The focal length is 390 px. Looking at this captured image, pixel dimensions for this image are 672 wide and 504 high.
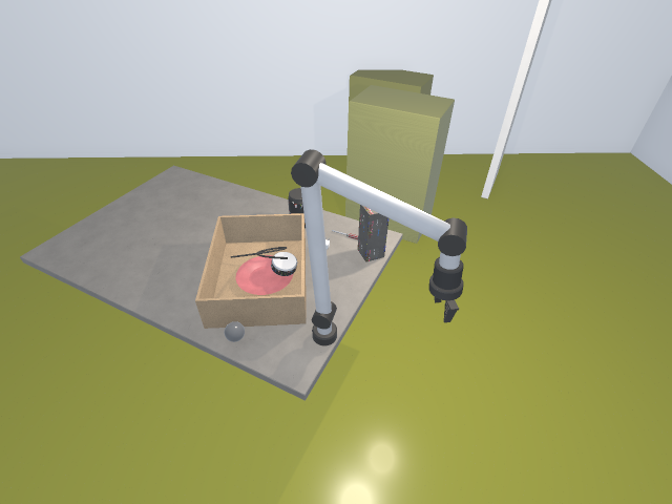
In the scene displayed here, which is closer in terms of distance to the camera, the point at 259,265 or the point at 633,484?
the point at 259,265

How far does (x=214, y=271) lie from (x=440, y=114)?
5.001ft

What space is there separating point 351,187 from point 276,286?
1.963 ft

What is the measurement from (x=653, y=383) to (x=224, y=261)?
2.073 metres

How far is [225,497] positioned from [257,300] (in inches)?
36.45

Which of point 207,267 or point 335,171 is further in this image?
point 207,267

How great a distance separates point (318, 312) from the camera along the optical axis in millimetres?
1051

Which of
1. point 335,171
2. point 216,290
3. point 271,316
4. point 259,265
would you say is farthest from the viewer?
point 259,265

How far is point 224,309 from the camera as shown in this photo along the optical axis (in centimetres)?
111.3

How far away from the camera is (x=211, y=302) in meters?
1.093

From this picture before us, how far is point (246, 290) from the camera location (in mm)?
1254

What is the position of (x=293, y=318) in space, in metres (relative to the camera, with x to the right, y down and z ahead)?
(-0.125, 0.196, 1.160)

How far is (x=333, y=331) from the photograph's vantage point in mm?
1116

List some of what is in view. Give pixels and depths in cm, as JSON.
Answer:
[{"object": "box", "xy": [372, 234], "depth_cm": 131.4}, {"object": "plate", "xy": [260, 277], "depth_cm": 131.6}, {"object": "ball", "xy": [234, 332], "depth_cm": 109.2}, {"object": "can", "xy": [284, 265], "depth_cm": 128.4}]

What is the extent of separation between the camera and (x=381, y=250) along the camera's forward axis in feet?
4.528

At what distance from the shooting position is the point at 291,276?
4.272ft

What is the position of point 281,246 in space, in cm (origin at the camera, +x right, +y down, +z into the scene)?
(-19.8, -2.1, 144.7)

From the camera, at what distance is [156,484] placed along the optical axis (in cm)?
154.2
